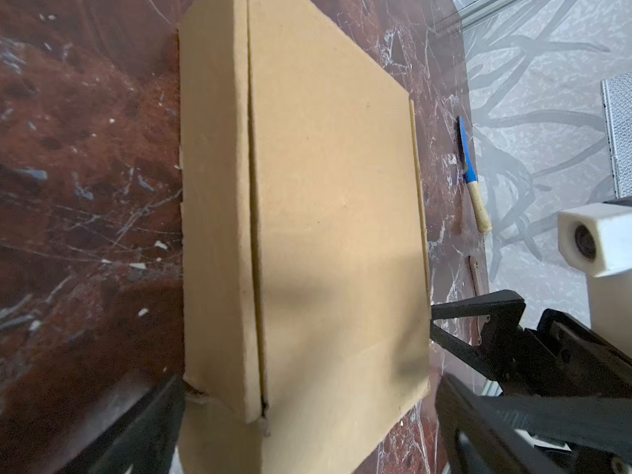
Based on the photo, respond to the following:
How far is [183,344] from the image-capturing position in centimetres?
12.1

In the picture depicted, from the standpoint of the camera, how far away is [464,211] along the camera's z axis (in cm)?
50.5

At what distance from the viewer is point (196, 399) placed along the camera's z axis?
10.8 cm

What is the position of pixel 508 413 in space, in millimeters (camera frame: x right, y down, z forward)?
(86, 74, 127)

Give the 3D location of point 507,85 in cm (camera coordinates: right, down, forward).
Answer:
(42.7, -31.6, 62.2)

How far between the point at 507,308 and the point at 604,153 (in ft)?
1.812

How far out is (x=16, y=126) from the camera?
8.6cm

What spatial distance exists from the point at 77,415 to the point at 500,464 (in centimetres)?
12.6

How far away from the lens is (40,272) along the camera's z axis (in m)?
0.088

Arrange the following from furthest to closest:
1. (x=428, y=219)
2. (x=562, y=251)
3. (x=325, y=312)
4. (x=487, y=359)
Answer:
(x=428, y=219)
(x=487, y=359)
(x=562, y=251)
(x=325, y=312)

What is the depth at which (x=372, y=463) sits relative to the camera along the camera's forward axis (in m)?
0.222

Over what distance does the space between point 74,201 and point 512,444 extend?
145 millimetres

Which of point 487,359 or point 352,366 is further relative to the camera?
point 487,359

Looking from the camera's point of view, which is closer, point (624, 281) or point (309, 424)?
point (309, 424)

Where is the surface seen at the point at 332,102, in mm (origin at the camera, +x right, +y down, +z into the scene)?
(8, -60, 131)

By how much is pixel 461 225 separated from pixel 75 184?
51.4 cm

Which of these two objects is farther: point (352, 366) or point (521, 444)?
point (352, 366)

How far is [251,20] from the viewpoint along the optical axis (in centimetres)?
9.9

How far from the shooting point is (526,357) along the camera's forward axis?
0.207 meters

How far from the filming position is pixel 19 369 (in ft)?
0.274

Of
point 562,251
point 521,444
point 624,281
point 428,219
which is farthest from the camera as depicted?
point 428,219

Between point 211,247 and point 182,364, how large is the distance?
0.177ft

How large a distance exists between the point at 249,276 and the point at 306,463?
2.69 inches
